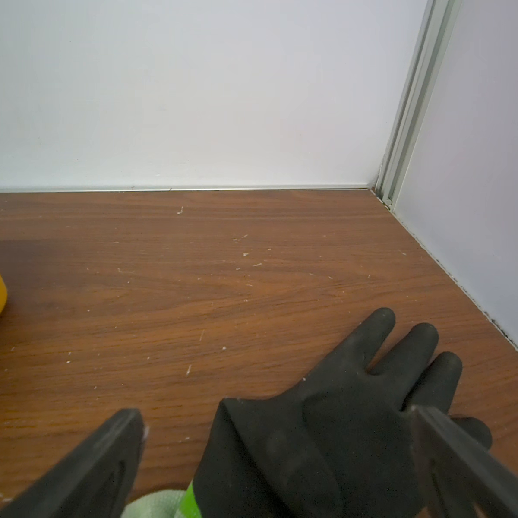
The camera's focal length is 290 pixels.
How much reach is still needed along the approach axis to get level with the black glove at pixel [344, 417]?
Roughly 56 millimetres ahead of the tips.

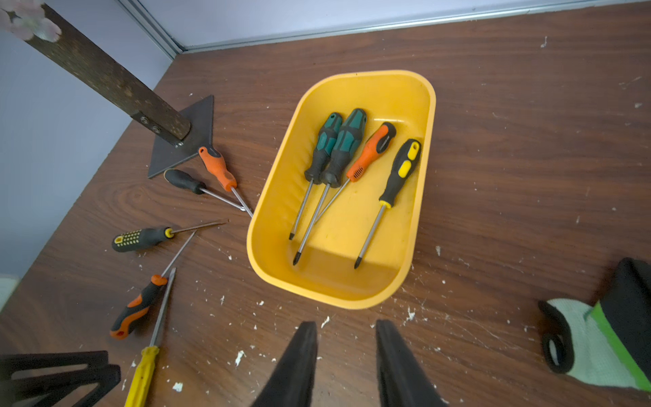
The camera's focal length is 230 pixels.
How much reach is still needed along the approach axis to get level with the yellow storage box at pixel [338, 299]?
Roughly 72 millimetres ahead of the tips.

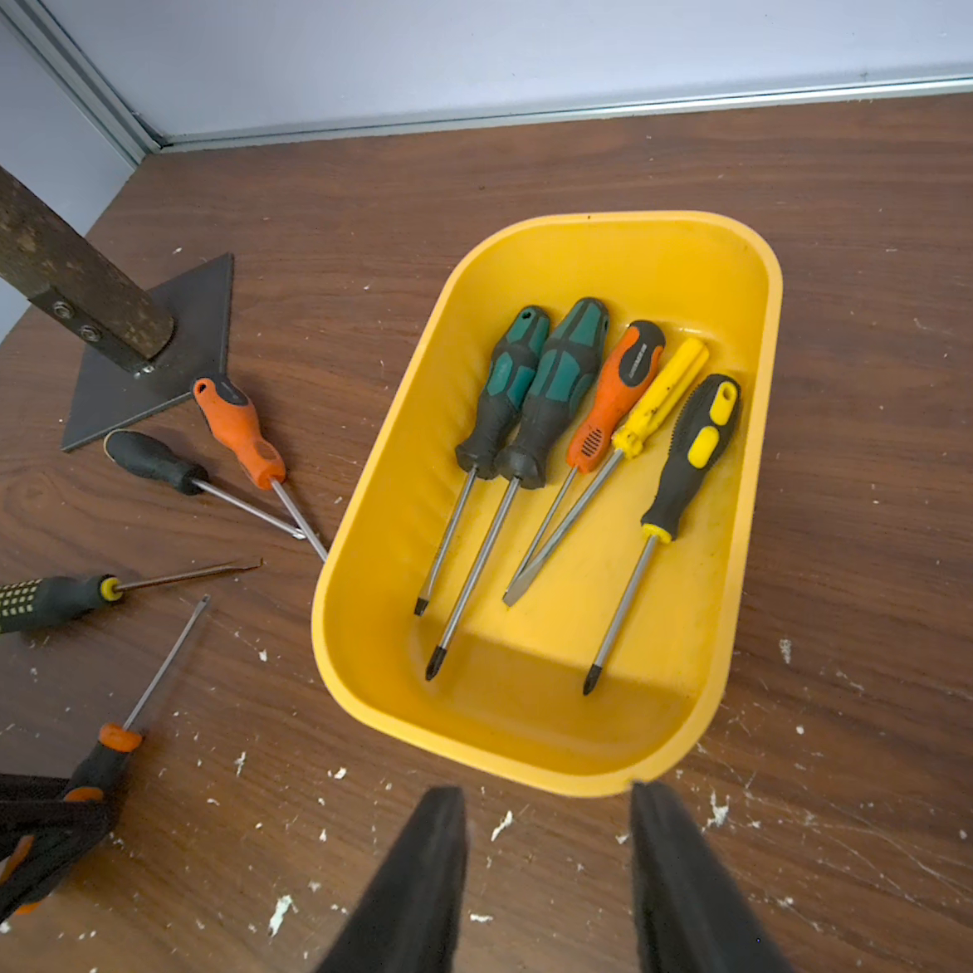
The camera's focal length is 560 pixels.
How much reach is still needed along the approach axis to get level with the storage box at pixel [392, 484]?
Roughly 184 millimetres ahead of the tips.

